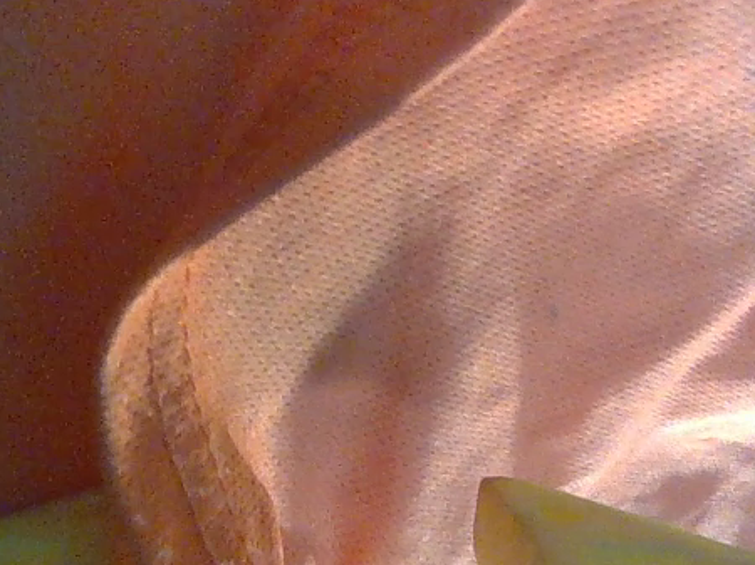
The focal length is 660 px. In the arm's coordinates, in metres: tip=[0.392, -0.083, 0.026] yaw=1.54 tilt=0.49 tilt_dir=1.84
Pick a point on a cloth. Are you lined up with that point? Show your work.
Cloth: at (500, 205)
Where the gripper would land: (294, 472)
Gap right in the image ≈ 0.030 m
Gap up in the image ≈ 0.041 m
Image right, in the arm's axes = (cos(yaw), sin(yaw)) = (cos(1.54), sin(1.54)) = (0.031, 1.000)
Image up, in the arm's axes = (-sin(yaw), cos(yaw)) = (-1.000, 0.031)
Move = gap right * image right + gap up * image up = 0.030 * (0.031, 1.000) + 0.041 * (-1.000, 0.031) = (-0.040, 0.031) m
Goal = tip + move = (0.392, -0.083) + (-0.040, 0.031) = (0.352, -0.052) m
Distance to move = sqrt((-0.040)^2 + 0.031^2) = 0.051 m
Lined up (within 0.02 m)? 0.051 >= 0.02, so no
